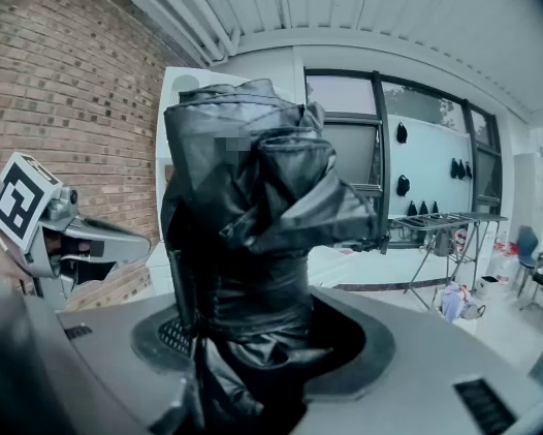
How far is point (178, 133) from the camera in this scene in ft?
0.193

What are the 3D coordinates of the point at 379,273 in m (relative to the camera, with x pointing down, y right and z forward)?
(0.595, 1.148, 1.437)

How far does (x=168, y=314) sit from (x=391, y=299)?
196.4 cm

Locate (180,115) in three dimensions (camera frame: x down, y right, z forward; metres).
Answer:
(-0.047, -0.041, 0.057)

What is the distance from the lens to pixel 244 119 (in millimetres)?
65

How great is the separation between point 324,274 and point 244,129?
29.37 inches

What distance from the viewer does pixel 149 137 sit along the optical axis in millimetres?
887

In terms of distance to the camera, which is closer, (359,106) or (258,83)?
(258,83)

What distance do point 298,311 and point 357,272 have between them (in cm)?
171.8

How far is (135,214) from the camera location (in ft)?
2.803

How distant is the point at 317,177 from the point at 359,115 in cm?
202.9

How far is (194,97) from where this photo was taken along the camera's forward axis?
6.2cm

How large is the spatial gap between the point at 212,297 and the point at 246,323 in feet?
0.074

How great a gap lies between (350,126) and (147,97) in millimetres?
1994

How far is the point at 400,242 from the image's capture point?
1.627 m

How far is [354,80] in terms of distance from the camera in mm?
1421

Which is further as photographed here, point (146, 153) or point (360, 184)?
point (360, 184)

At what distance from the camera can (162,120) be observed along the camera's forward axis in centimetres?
71.8

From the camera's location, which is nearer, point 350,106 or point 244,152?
point 244,152

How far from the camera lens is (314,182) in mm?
67

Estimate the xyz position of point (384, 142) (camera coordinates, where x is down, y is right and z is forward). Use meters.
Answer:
(-0.821, 1.260, 1.414)

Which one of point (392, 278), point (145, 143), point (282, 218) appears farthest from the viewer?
point (392, 278)

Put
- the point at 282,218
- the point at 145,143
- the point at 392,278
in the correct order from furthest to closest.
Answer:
1. the point at 392,278
2. the point at 145,143
3. the point at 282,218
